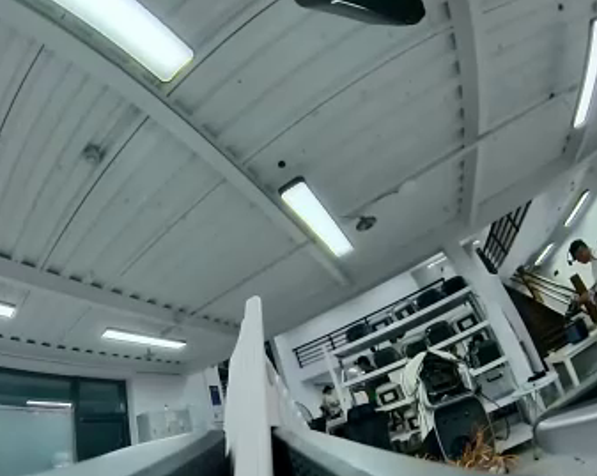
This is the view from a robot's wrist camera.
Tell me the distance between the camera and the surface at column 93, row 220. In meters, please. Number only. 1.68
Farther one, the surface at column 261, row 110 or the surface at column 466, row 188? surface at column 466, row 188
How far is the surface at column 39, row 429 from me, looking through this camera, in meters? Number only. 1.88
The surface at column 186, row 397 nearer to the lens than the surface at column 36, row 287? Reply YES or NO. NO.
